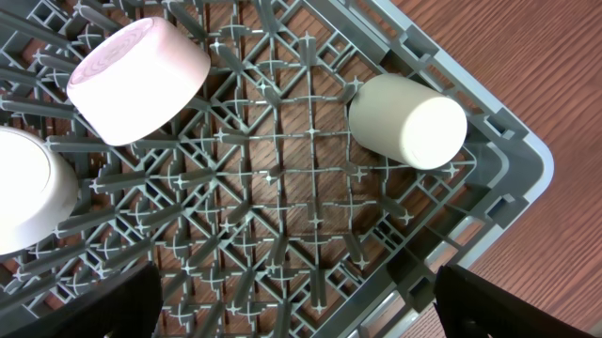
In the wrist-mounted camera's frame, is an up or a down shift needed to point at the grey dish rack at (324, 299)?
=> down
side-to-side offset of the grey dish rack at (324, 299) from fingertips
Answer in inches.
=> right 1.0 in
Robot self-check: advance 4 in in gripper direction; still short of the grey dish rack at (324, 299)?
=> yes
